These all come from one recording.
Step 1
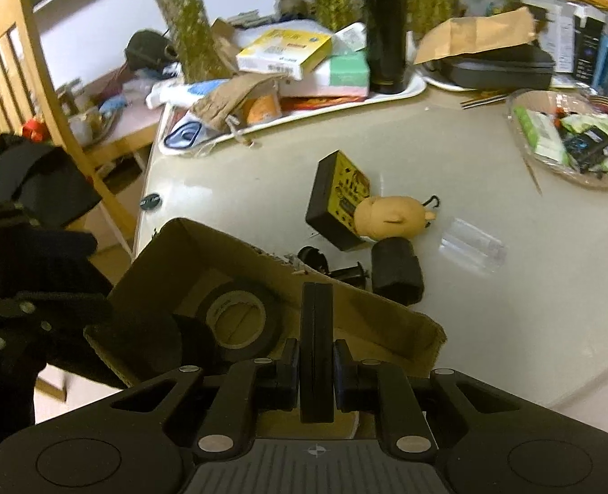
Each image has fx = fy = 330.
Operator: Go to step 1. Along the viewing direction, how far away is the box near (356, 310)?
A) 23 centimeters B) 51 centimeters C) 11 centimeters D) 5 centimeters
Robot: A
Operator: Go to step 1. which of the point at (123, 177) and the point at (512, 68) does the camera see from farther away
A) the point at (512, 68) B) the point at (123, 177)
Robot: B
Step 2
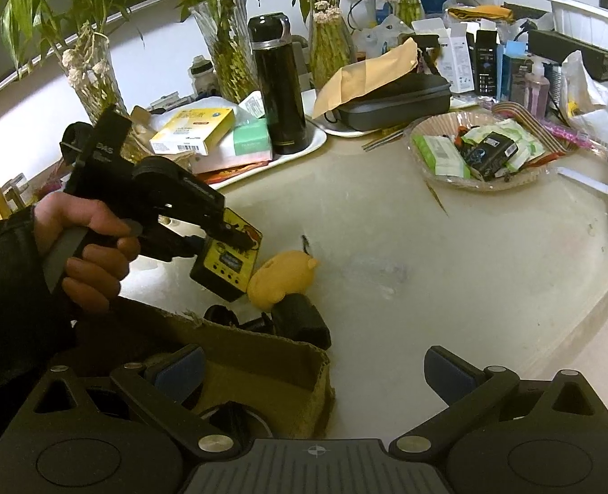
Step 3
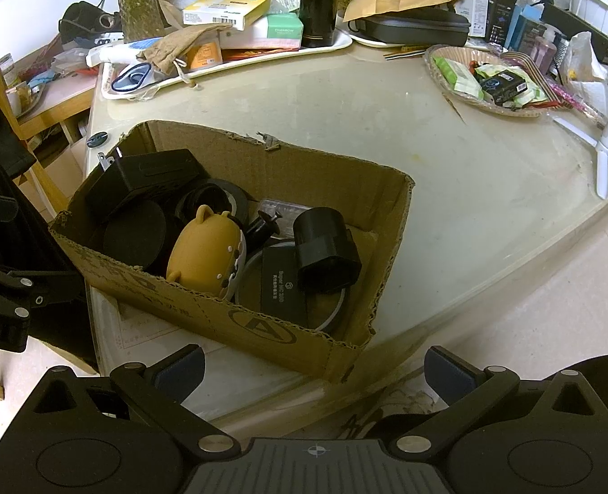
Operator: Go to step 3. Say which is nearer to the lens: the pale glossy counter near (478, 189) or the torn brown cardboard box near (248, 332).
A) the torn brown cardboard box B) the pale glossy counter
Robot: A
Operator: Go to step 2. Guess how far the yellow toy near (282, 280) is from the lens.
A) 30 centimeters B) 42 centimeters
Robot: A
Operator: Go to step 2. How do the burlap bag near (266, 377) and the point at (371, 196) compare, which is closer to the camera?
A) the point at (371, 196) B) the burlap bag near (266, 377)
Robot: B
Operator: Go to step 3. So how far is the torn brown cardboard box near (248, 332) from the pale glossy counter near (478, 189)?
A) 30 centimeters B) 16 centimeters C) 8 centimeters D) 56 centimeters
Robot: A
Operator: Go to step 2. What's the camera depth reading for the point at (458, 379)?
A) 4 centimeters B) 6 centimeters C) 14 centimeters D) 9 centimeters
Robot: D
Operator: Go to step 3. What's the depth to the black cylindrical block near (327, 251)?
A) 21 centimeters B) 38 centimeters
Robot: A
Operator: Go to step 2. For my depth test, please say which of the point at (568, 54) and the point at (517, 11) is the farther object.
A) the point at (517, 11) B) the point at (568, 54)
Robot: A
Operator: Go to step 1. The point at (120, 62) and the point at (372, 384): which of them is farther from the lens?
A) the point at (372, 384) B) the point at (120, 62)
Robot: B
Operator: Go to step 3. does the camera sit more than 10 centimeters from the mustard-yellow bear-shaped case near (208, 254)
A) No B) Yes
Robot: B
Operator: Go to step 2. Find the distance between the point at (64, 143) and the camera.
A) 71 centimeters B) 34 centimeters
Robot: A
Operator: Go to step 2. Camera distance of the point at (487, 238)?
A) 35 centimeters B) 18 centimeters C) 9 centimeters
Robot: A
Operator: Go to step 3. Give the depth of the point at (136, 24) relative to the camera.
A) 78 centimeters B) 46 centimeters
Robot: B
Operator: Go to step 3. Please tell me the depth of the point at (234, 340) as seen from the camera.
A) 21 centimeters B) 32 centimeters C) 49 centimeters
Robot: A
